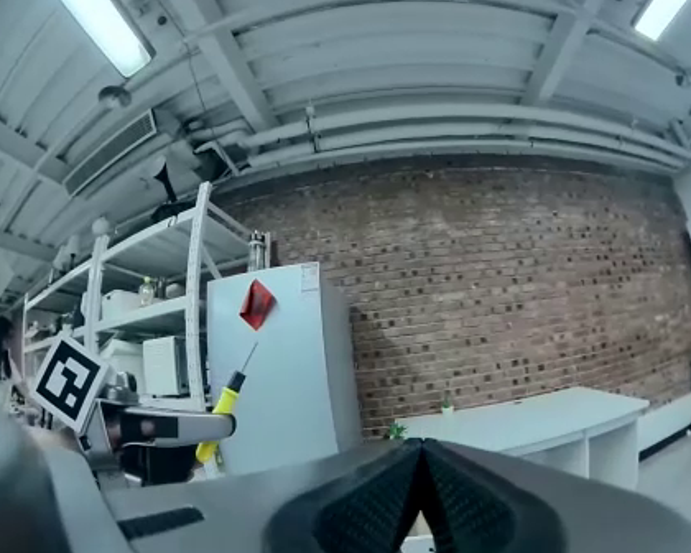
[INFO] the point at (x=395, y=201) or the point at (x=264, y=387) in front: the point at (x=264, y=387)
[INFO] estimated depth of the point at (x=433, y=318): 1.37 meters
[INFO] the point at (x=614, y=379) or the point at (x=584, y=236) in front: the point at (x=614, y=379)
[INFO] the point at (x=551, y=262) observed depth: 1.27 meters
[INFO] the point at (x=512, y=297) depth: 1.28 meters
